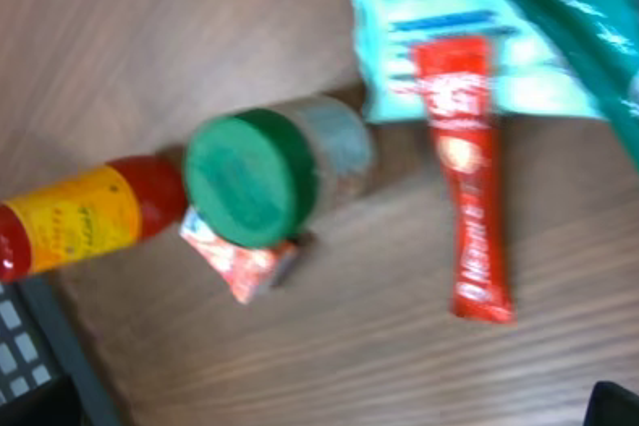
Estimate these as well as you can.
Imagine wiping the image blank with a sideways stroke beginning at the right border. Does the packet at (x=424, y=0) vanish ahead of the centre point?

Yes

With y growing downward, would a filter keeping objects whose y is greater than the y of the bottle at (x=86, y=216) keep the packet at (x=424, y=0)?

No

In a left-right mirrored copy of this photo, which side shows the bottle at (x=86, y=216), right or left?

Right

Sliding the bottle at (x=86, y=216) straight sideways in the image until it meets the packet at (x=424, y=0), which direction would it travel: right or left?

Right

